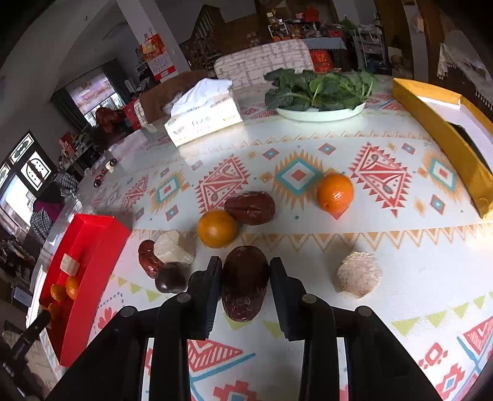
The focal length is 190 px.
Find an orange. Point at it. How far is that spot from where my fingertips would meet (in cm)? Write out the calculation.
Where the fingertips would meet: at (245, 265), depth ≈ 12.9 cm
Orange: at (216, 229), depth ≈ 14.4 cm
Ahead = object depth - fingertip depth = 14.4 - 12.9 = 1.5 cm
Right of the fingertips ≈ -2.2 cm
Down from the fingertips ≈ -2.4 cm
Total distance = √(ahead² + right² + down²) = √(1.5² + (-2.2)² + (-2.4)²) = 3.6 cm
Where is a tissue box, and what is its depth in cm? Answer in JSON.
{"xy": [219, 112], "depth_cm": 29.5}
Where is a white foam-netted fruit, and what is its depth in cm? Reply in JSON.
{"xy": [358, 273], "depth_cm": 9.7}
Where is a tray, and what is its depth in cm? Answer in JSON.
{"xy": [93, 240], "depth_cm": 26.1}
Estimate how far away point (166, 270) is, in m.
0.139
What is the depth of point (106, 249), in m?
0.192
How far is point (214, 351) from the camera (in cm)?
11.1
